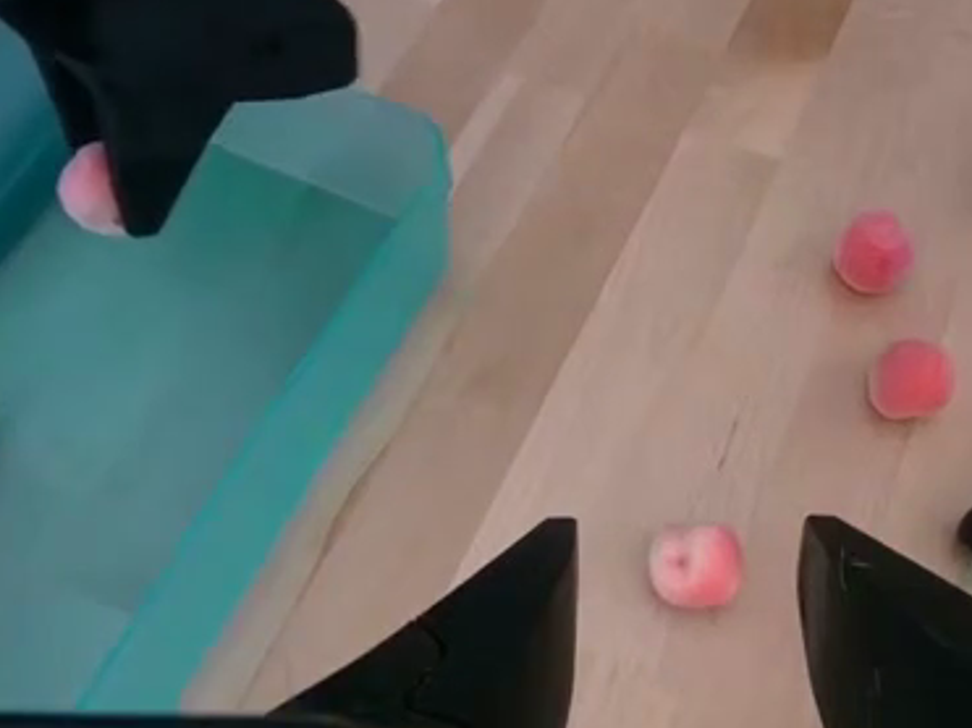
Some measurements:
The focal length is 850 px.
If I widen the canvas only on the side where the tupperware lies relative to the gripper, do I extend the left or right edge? Left.
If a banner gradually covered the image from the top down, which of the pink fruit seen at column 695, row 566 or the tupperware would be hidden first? The tupperware.
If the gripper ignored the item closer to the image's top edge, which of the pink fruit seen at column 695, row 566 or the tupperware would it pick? The pink fruit.
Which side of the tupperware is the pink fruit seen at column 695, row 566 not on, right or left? Left.
